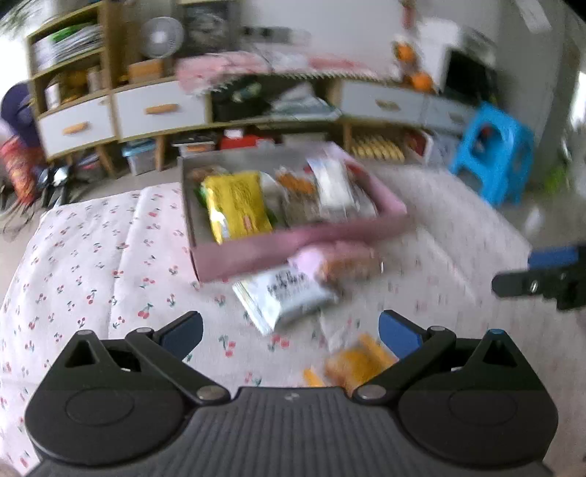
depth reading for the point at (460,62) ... 0.904 m.
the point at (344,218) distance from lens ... 0.287 m.
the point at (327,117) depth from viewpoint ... 1.016 m.
